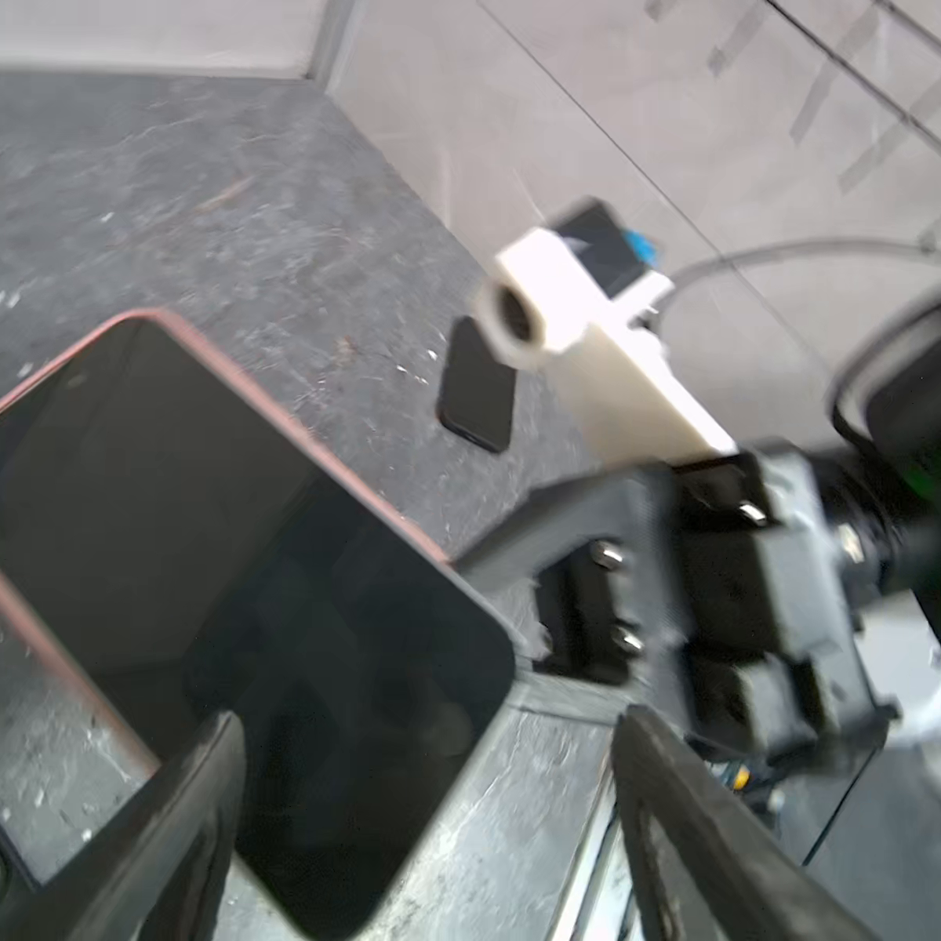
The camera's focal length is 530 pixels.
What's your best estimate of how long the black phone at x=158, y=524 is?
A: 32 cm
B: 22 cm
C: 15 cm
=> C
What's the camera's distance to the black phone at x=158, y=524?
A: 24 cm
B: 7 cm
C: 13 cm
D: 42 cm
=> C
